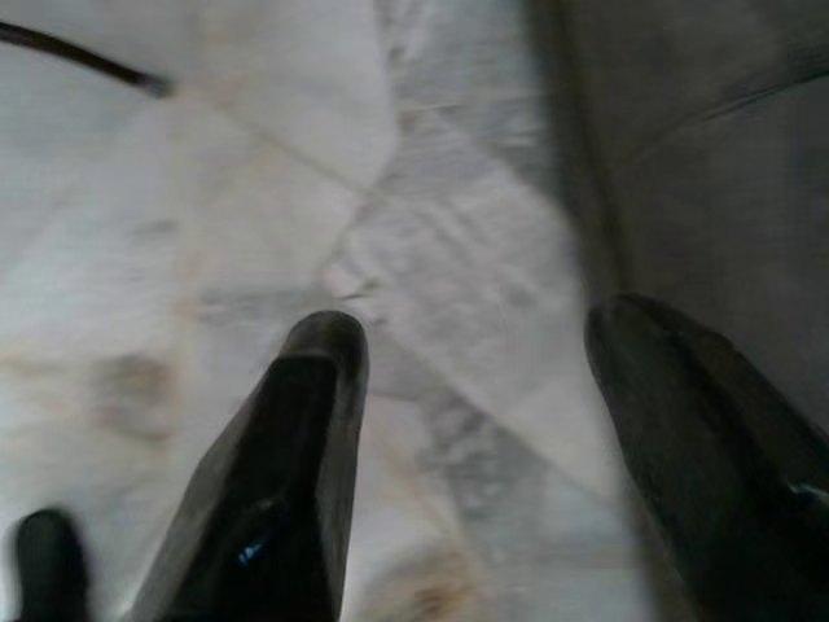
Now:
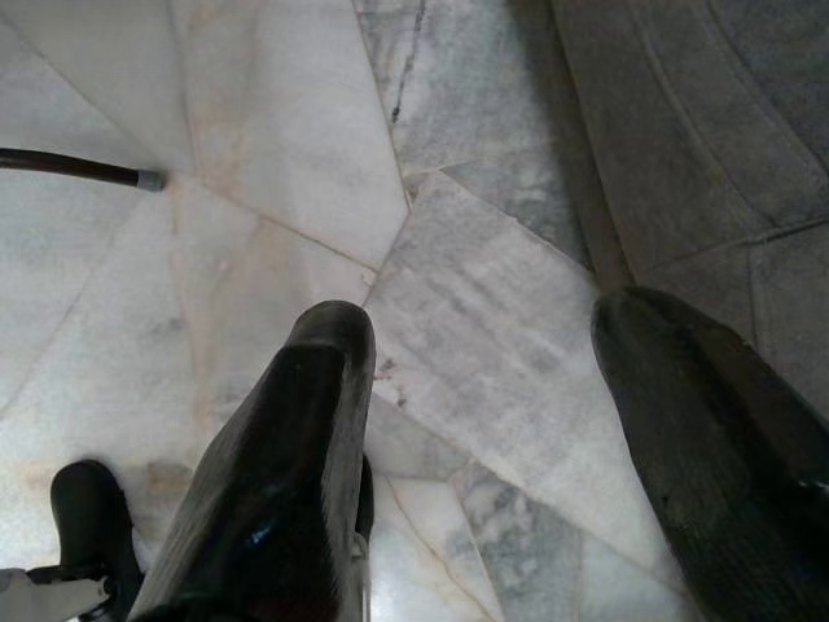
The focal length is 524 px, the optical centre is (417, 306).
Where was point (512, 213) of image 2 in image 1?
[501, 155]
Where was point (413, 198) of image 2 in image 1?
[406, 132]
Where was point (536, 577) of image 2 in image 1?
[498, 501]
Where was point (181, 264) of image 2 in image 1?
[177, 170]
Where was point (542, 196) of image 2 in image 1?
[531, 143]
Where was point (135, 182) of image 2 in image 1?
[140, 85]
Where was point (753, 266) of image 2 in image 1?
[716, 141]
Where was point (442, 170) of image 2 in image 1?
[436, 109]
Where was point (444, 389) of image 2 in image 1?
[423, 313]
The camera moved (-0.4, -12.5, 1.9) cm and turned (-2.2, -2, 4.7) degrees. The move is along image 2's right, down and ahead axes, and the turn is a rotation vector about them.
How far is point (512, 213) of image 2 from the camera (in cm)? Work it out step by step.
In image 1: (501, 155)
Lens distortion: small
Corrected for the turn = (501, 155) rotated by (2.2, 2, -4.7) degrees = (507, 125)
Shift in y = 125 − 213 = -88 px
Pixels from centre = 125 − 306 = -181 px
Depth = (focal length × move down − pixels from centre × move ahead) ÷ shift = (524 × (-12.5) − (-181) × 1.9) ÷ (-88) = (-6550 − (-343.9)) ÷ (-88) = -6206.1 ÷ (-88) = 70.5 cm
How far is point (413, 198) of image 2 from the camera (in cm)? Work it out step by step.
In image 1: (406, 132)
Lens distortion: small
Corrected for the turn = (406, 132) rotated by (2.2, 2, -4.7) degrees = (409, 110)
Shift in y = 110 − 198 = -88 px
Pixels from centre = 110 − 306 = -196 px
Depth = (focal length × move down − pixels from centre × move ahead) ÷ shift = (524 × (-12.5) − (-196) × 1.9) ÷ (-88) = (-6550 − (-372.4)) ÷ (-88) = -6177.6 ÷ (-88) = 70.2 cm
